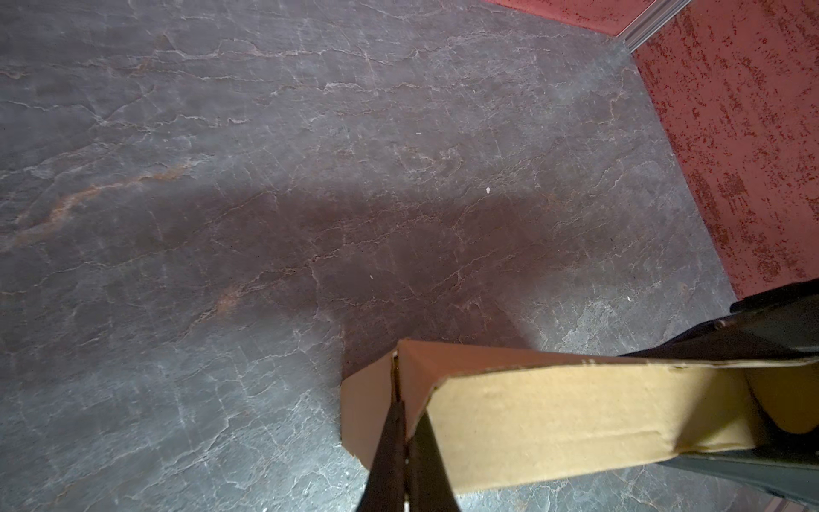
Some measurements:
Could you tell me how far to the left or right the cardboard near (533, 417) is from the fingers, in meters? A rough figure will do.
right by 0.05
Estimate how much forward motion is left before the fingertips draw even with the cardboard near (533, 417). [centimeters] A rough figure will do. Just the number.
1
